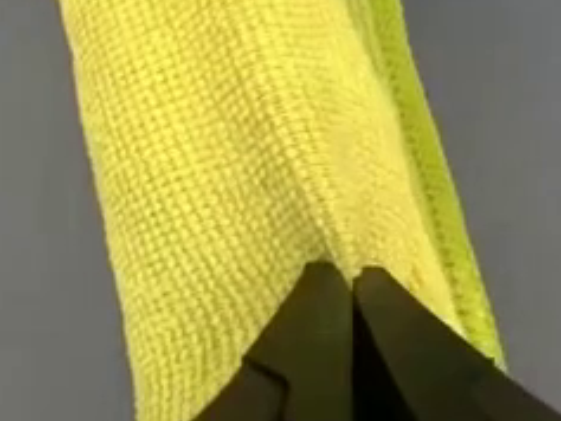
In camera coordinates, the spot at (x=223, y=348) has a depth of 11.9 centimeters.
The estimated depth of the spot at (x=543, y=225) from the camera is 13.0 centimeters.
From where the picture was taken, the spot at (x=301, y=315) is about 8.6 centimeters away.
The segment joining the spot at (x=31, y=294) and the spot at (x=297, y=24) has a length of 6.8 centimeters.
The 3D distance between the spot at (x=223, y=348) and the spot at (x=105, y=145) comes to 4.0 centimeters.
